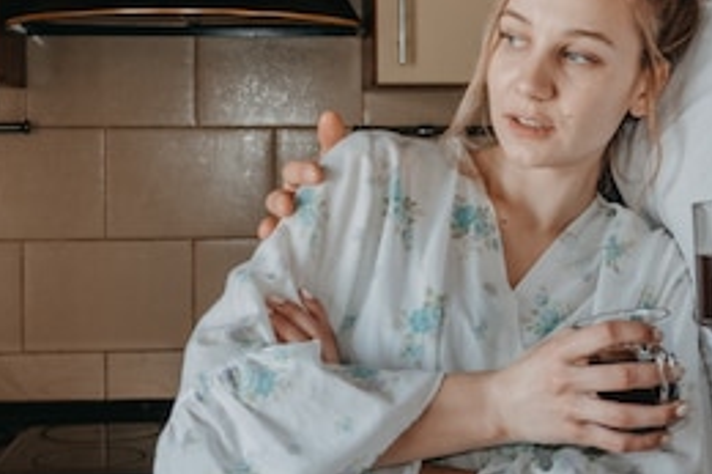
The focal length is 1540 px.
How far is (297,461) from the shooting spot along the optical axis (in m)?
1.23

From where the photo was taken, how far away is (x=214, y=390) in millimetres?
1274

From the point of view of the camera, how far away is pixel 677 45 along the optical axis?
1.52 m

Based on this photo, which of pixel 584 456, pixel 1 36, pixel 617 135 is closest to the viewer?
pixel 584 456

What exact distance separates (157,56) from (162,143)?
6.9 inches

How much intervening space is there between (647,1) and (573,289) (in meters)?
0.28

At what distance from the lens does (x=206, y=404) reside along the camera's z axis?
1.28 metres

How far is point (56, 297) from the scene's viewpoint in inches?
122

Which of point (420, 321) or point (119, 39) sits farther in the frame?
point (119, 39)

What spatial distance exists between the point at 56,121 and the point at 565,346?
2.03m

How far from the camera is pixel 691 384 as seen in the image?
4.40 feet

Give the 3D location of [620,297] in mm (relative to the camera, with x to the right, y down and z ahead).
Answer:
(243, 55, 1419)

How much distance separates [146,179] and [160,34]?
306 mm

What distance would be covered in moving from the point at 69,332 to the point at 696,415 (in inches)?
77.3

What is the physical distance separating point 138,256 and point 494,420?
6.31 ft

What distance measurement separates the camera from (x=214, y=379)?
4.19 ft

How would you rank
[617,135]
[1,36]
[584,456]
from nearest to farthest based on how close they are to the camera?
[584,456], [617,135], [1,36]

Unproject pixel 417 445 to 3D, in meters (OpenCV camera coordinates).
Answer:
(0.05, 0.17, 1.27)

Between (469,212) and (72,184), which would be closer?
(469,212)

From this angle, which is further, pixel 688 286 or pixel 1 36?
pixel 1 36

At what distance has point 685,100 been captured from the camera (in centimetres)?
152

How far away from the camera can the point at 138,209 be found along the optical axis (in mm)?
3097

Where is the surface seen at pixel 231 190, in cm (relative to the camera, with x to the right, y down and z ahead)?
(-25, -9, 310)
